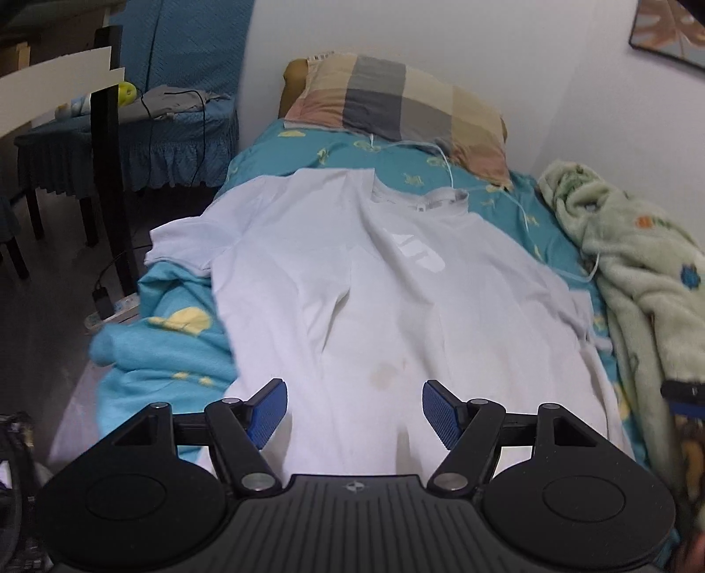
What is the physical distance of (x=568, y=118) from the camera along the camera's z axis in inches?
40.21

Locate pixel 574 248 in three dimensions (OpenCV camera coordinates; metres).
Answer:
(0.541, -0.146, 0.675)

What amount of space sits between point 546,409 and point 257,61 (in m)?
1.323

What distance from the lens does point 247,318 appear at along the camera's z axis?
0.252m

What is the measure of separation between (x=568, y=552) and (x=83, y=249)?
123.6 centimetres

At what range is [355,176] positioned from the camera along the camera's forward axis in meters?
0.505

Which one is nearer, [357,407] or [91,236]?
[357,407]

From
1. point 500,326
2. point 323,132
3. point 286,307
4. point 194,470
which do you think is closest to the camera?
point 194,470

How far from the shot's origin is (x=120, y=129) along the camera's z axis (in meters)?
0.618

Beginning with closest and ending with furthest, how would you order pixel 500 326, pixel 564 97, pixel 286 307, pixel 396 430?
1. pixel 396 430
2. pixel 286 307
3. pixel 500 326
4. pixel 564 97

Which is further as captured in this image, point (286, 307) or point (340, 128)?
point (340, 128)

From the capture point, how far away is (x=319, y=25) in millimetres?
837

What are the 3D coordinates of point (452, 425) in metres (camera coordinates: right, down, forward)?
(0.034, 0.041, 0.106)

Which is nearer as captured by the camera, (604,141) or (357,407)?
(357,407)

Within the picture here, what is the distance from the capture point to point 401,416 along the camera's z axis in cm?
23.5

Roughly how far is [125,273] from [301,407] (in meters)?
0.748

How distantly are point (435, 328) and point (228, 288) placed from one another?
0.198 meters

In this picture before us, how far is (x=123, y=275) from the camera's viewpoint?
697 mm

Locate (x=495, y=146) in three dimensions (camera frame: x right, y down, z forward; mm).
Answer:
(458, -526, 915)

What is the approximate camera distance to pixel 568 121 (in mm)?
1024

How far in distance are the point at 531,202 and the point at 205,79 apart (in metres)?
1.164

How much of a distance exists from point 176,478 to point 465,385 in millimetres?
261

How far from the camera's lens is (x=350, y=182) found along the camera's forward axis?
0.492m
